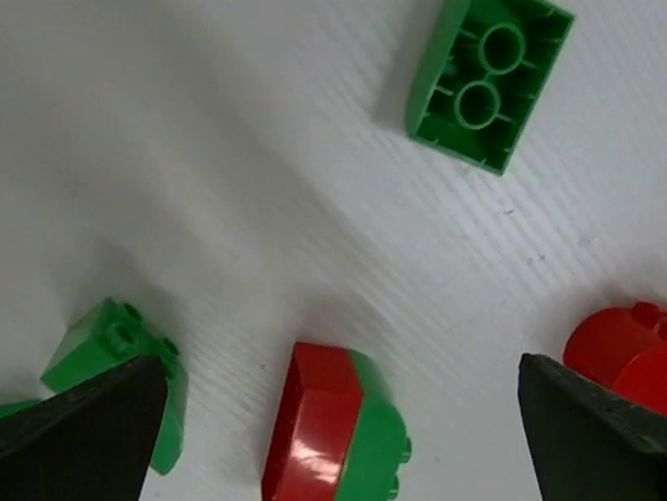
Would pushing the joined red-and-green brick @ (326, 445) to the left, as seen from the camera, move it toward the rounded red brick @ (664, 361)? no
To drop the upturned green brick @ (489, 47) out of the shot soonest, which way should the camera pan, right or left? left
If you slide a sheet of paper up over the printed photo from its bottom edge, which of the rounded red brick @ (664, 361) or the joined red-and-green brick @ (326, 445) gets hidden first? the joined red-and-green brick
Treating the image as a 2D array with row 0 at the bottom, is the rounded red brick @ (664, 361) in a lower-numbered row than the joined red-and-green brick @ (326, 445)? no
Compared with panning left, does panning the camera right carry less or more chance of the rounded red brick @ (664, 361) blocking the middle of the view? more
